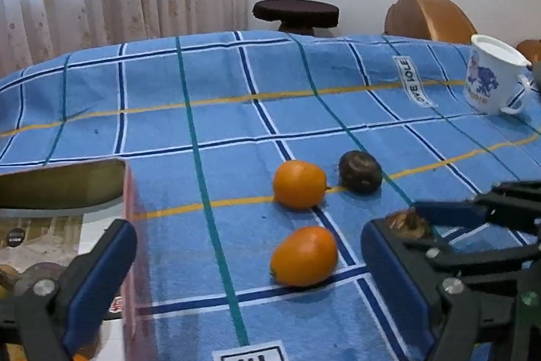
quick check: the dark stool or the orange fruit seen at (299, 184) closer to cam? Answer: The orange fruit
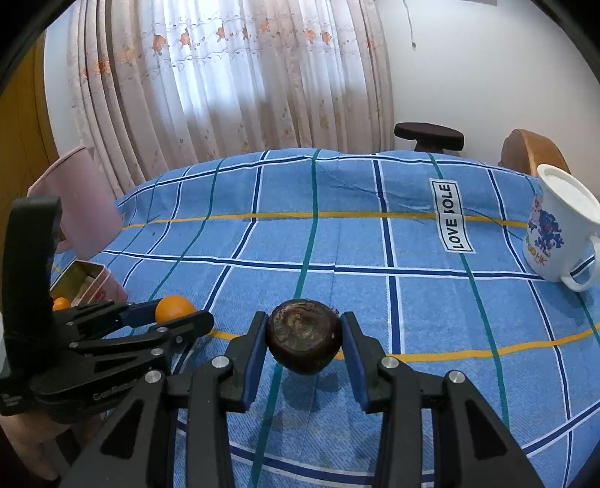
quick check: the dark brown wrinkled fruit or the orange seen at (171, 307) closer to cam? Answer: The dark brown wrinkled fruit
